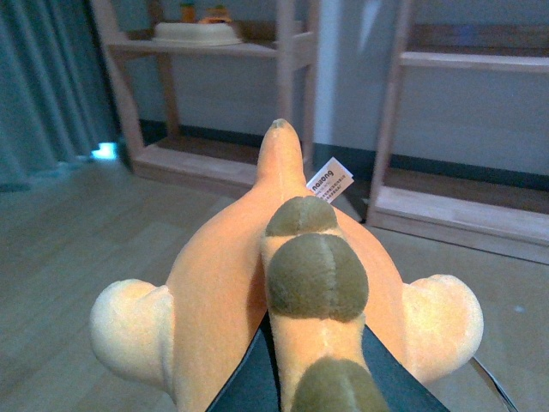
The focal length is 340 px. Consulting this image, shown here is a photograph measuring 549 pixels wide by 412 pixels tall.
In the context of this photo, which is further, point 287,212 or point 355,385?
point 287,212

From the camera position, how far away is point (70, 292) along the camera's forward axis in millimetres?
825

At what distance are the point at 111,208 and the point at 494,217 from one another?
1193mm

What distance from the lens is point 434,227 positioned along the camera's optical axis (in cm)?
98.6

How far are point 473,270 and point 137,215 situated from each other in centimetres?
98.9

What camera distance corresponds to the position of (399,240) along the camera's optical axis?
38.35 inches

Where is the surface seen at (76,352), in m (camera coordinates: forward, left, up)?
(0.685, 0.400, -0.290)

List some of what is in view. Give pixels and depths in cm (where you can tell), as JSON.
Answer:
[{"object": "white fabric label", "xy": [330, 180]}, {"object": "soft orange-yellow plush toy", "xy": [218, 284], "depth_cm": 12.8}, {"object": "pale plank floor", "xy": [78, 249]}]

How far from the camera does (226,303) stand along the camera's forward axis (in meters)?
0.12

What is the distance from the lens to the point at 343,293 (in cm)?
6.9

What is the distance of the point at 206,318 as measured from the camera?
4.85 inches

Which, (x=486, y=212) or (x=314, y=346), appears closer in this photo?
(x=314, y=346)

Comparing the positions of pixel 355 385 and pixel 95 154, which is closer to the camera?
pixel 355 385

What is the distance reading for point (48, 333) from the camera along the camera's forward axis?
28.59 inches

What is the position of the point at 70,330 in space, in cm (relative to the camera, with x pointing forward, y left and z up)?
(73.0, 43.9, -26.3)

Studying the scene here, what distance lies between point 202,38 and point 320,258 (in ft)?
3.61

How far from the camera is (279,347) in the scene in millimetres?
69

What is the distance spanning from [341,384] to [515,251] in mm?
1092
